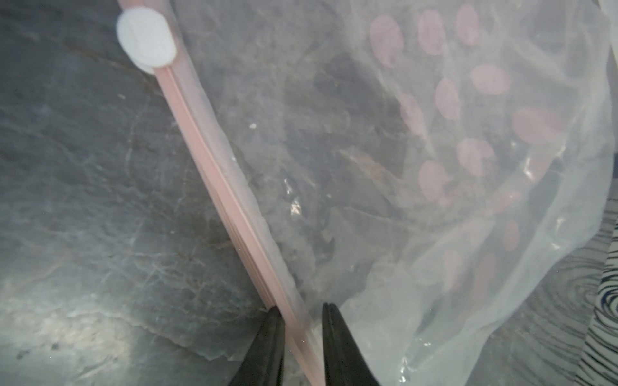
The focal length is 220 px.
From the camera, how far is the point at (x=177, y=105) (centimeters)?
7.7 cm
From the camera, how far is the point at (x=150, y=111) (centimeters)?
7.5 cm
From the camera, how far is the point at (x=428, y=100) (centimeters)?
12.1 cm
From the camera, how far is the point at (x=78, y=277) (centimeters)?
6.9 cm
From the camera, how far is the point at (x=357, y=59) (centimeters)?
10.5 cm
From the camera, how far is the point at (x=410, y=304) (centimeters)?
13.1 cm
